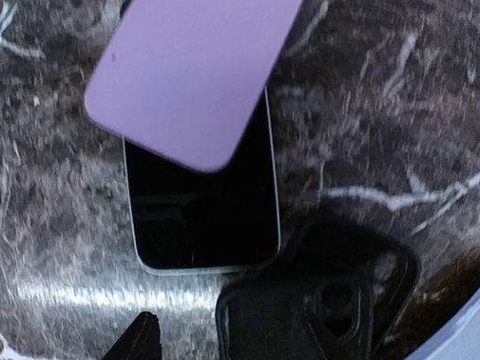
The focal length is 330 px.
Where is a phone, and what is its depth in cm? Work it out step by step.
Pixel: (197, 220)
Edge pixels: (129, 194), (275, 178)
Apparent size = sqrt((275 - 129)**2 + (194 - 178)**2) = 147 px
Real size ~ 7.0 cm
Distance from the camera = focal length * real size / apparent size = 330 * 7.0 / 147 = 15.7 cm
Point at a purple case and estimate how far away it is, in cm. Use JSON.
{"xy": [186, 65], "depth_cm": 13.1}
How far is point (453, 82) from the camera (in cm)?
15.2
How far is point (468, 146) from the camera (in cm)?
15.3
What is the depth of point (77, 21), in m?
0.16
